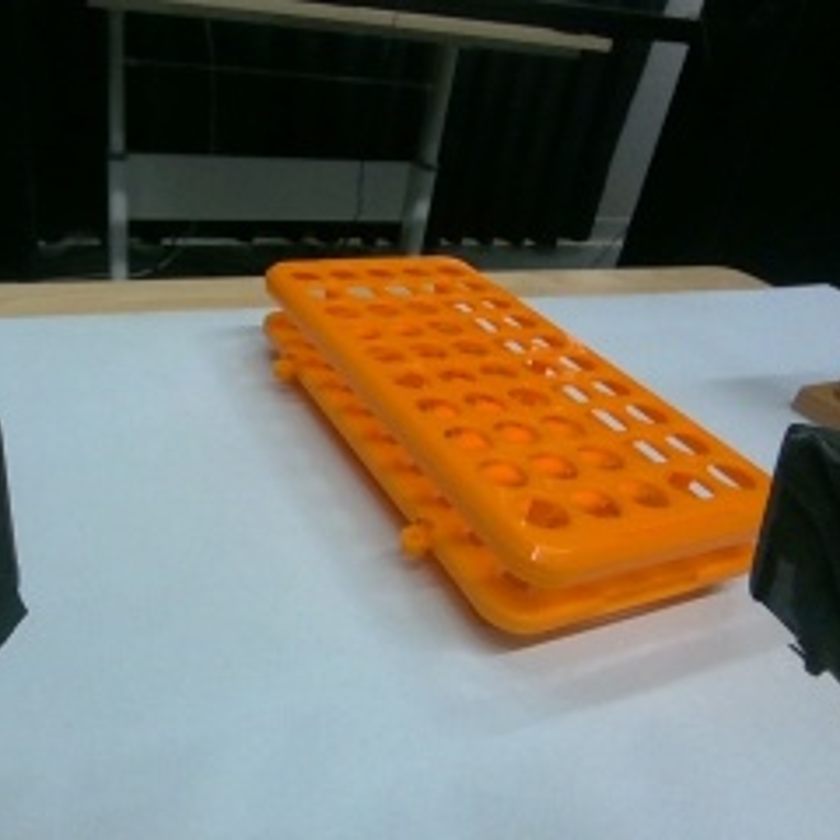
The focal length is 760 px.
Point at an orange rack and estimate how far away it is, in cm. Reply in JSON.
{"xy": [575, 498], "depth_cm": 25.9}
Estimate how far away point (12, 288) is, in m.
0.498
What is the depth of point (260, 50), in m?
1.874
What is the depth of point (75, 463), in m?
0.321
